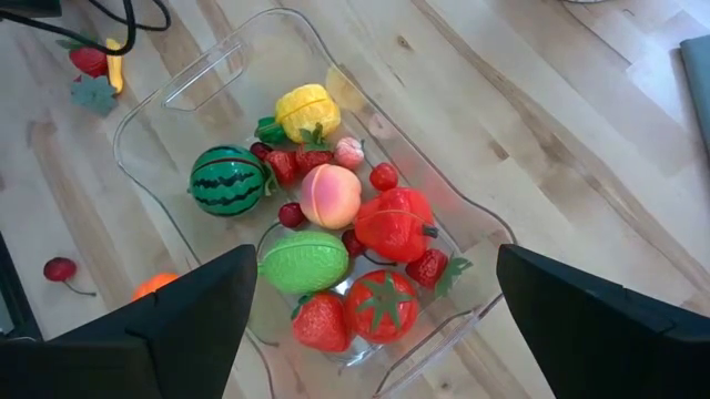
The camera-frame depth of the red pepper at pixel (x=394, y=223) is 26.9 cm.
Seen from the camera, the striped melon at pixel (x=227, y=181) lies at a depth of 29.4 cm.
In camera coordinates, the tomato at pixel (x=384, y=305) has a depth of 26.1 cm.
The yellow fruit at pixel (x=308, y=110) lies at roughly 30.8 cm from the camera.
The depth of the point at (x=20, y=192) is 37.7 cm.
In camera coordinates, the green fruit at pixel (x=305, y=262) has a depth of 27.8 cm.
